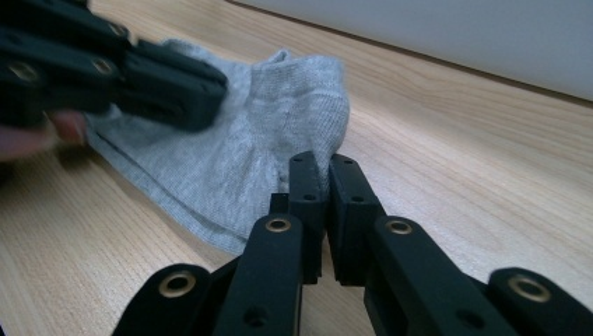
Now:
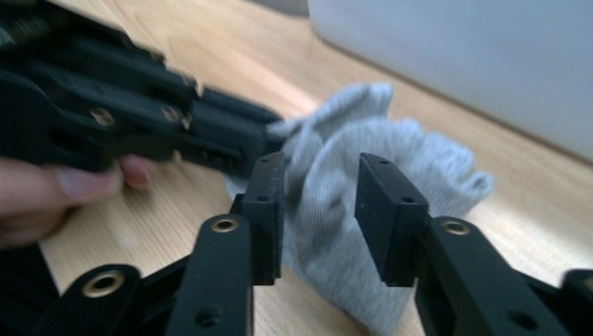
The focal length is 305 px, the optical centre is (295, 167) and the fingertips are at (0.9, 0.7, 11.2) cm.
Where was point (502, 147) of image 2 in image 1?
[371, 59]
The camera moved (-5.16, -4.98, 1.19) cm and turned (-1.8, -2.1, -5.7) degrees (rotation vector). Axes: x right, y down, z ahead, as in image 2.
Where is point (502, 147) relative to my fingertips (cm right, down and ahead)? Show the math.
Match in image 1: (371, 59)
Lens distortion: small
Without the rotation = (371, 59) rotated by (1.8, 2.1, 5.7) degrees = (395, 56)
Shift in x = 395 - 502 = -107 px
Pixels from centre = 395 - 295 = 100 px
Depth = (focal length · move right - pixels from centre · move ahead) / shift = (305 · (-5.16) - 100 · 1.19) / (-107) = (-1573.8 - 119) / (-107) = -1692.8 / (-107) = 15.8 cm
Right of the camera = (x - centre x) · depth / focal length = (502 - 295) · 15.8 / 305 = 10.7 cm
Down from the camera = (y - centre y) · depth / focal length = (147 - 167) · 15.8 / 305 = -1.0 cm
From the fingertips = (right, down, depth) - fingertips = (10.7, -1.0, 15.8) - (0.9, 0.7, 11.2) = (9.8, -1.7, 4.6) cm
Between the fingers? no
